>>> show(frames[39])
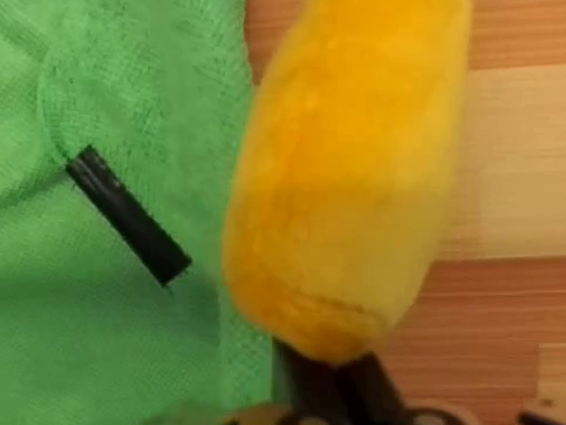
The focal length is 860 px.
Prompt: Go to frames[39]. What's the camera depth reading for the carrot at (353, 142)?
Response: 6.0 inches.

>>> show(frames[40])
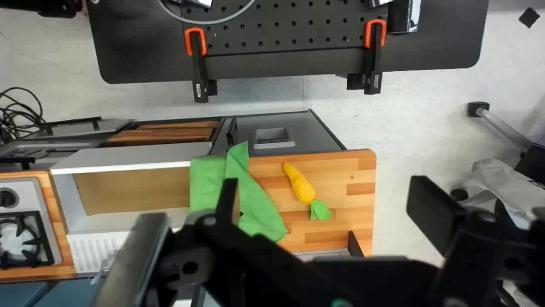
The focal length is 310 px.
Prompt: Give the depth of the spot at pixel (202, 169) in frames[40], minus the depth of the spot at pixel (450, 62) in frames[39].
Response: 20.8 inches.

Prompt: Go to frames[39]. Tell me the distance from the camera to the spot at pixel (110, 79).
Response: 10.4 inches.

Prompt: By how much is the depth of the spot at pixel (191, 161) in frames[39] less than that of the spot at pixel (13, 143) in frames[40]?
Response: 26.4 inches.

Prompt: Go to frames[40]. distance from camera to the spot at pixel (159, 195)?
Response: 32.2 inches.

